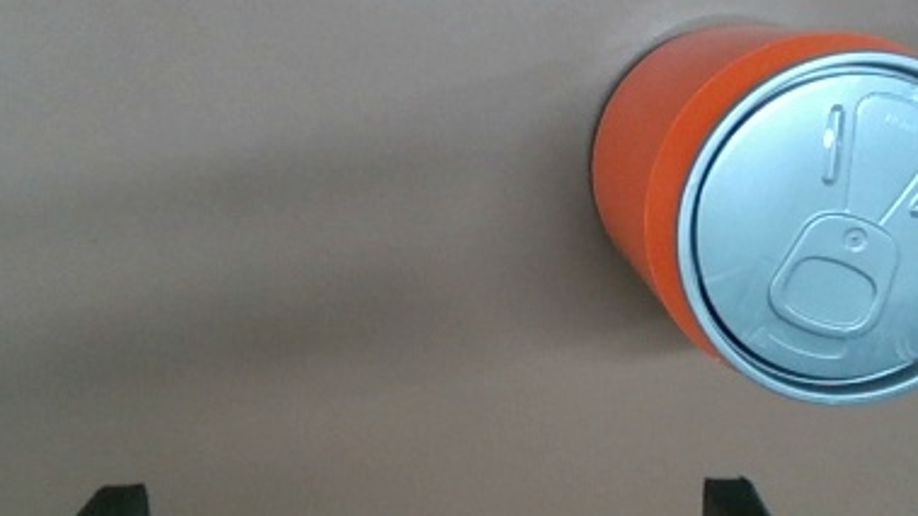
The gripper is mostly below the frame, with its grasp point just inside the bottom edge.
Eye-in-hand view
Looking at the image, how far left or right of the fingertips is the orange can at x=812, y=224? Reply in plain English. To line the gripper up with the orange can at x=812, y=224, it needs to move 16.0 cm to the right.
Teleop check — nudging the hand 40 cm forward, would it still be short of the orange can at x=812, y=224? no
